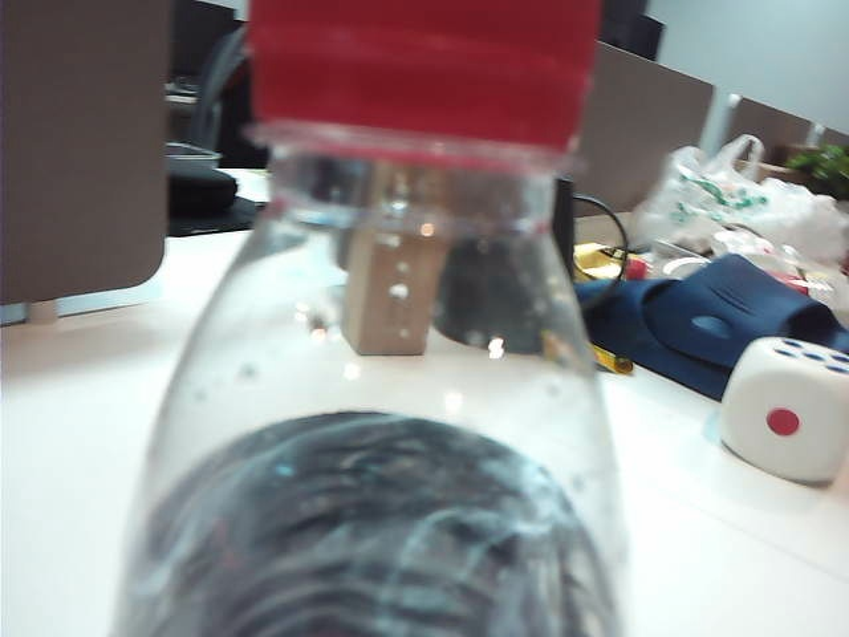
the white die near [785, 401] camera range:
41.3 centimeters.
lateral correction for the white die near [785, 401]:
Right.
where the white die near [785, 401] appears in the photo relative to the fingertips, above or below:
Above.
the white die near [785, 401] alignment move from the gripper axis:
Right: 24.6 centimeters and down: 17.0 centimeters.
